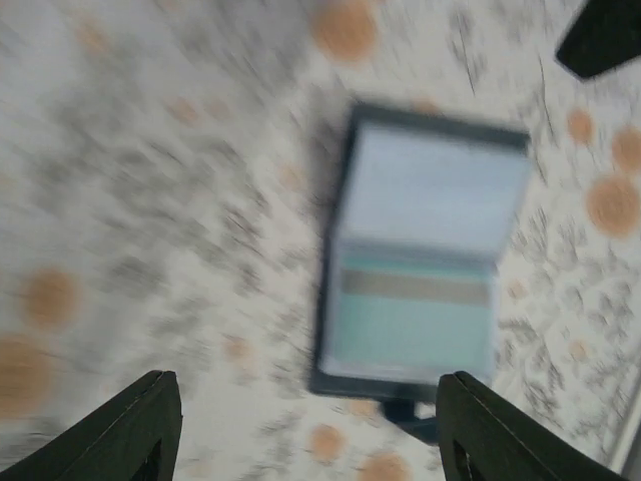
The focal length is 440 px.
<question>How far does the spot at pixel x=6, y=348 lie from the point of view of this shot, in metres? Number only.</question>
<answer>0.206</answer>
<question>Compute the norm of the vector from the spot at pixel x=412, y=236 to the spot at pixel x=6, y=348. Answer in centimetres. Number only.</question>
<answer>21.5</answer>
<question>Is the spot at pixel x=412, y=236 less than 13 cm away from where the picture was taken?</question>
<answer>No.</answer>
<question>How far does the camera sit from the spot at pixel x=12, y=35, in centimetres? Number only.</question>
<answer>22.0</answer>
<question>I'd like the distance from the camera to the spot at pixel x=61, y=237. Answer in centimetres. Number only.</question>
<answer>21.6</answer>
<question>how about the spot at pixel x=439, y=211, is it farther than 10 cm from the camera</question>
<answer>Yes.</answer>
